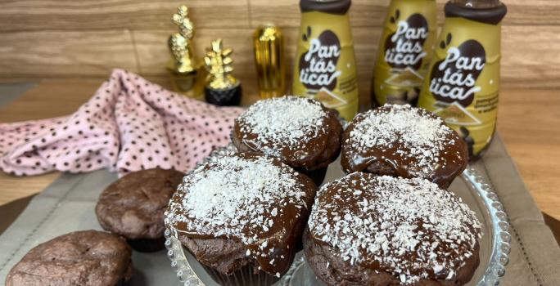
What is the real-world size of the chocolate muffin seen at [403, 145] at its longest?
7.8 cm
